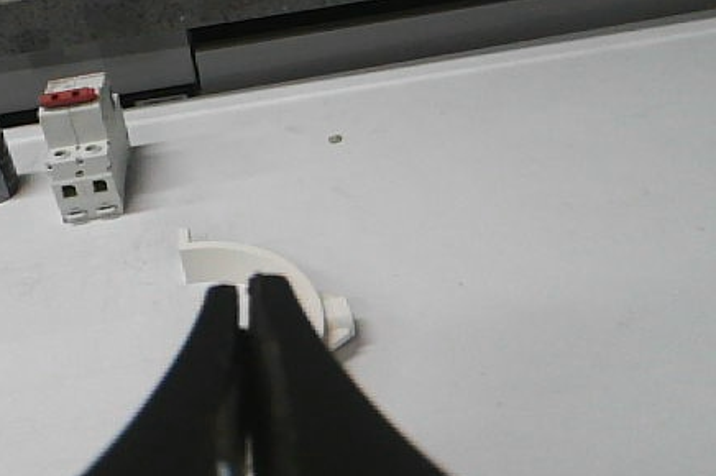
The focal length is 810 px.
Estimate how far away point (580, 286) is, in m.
0.36
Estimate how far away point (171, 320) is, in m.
0.38
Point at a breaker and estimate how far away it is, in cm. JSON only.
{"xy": [82, 117], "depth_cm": 44.8}
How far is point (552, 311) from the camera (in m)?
0.35
